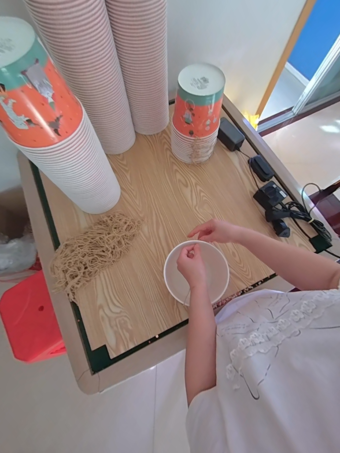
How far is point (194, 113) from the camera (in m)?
0.59
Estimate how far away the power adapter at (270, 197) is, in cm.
67.8
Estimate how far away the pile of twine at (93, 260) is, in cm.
61.6
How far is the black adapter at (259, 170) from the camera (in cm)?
72.9
